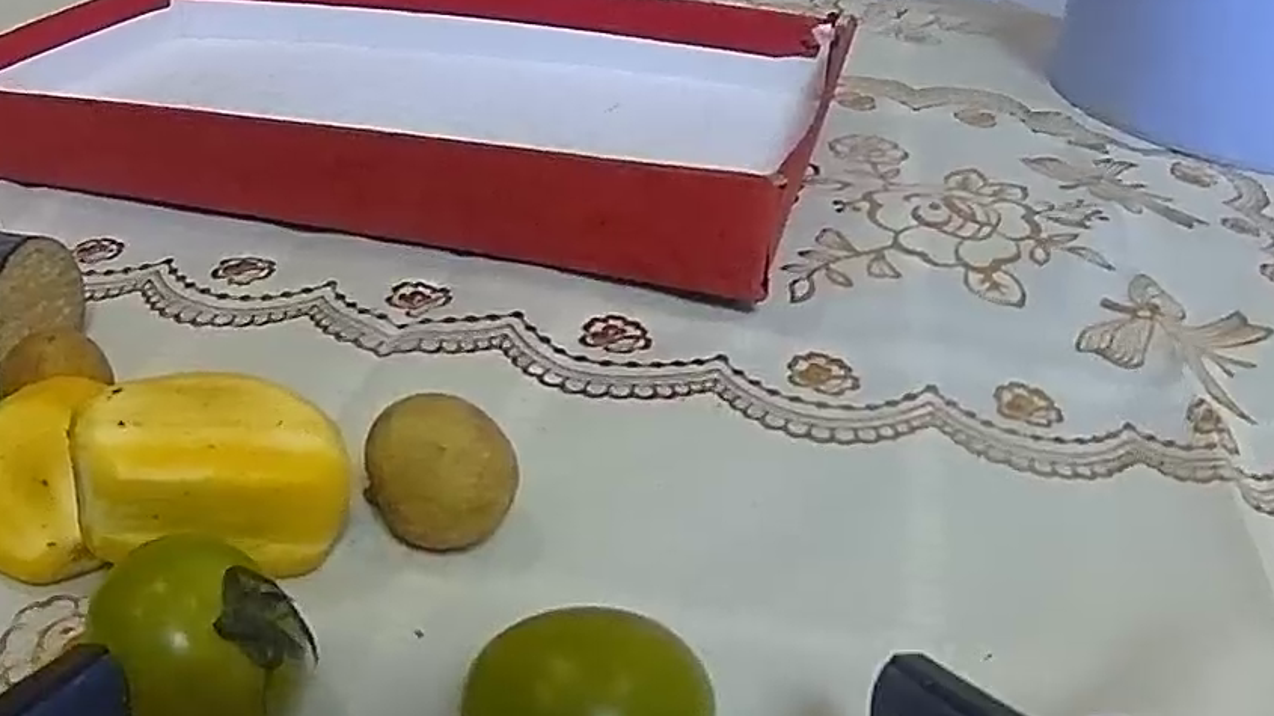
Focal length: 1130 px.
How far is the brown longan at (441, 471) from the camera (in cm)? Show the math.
Actual span ≈ 3.0 cm
Opposite edges: (441, 392), (441, 553)
Span in pixels = 553 - 392 = 161 px
Depth = focal length · actual span / span in pixels = 1130 · 3.0 / 161 = 21.1 cm
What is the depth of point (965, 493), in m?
0.224
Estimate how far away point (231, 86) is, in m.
0.443
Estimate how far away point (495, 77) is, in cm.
44.3
